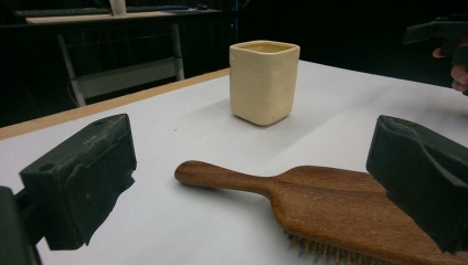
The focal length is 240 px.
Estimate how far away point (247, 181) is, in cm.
21.8
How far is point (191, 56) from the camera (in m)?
1.924
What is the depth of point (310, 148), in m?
0.317
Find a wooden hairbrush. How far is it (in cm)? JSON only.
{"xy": [340, 218], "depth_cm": 17.3}
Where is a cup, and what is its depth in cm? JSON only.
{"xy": [264, 60], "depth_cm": 31.0}
